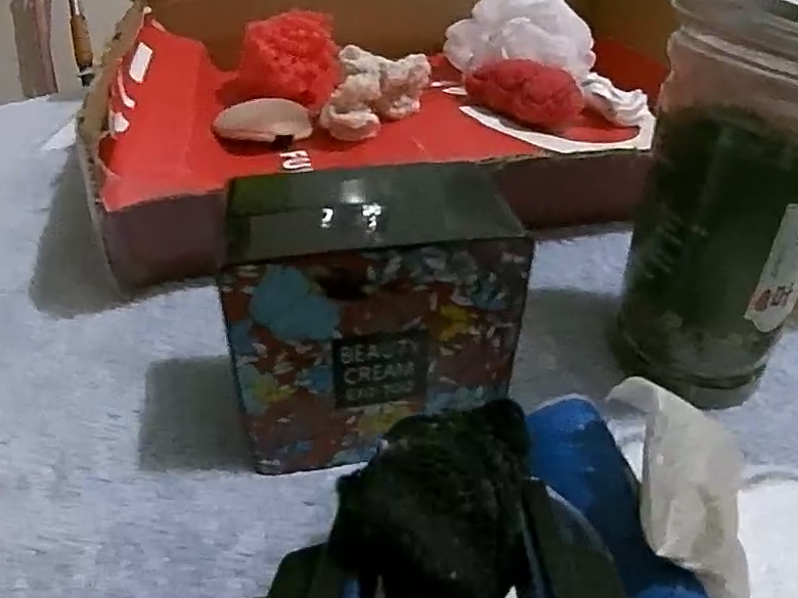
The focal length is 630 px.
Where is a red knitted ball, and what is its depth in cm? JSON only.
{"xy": [535, 94], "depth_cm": 32.0}
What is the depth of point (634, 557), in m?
0.129
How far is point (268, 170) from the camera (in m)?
0.276
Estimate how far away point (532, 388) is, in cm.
18.7
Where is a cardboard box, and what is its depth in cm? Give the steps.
Position in the image: (370, 292)
Opposite edges: (227, 330), (526, 290)
Size in the image = sqrt((526 - 227)^2 + (330 - 290)^2) = 302 px
Actual size: about 6.6 cm
Depth = focal length * actual size / size in the image = 630 * 6.6 / 302 = 13.8 cm
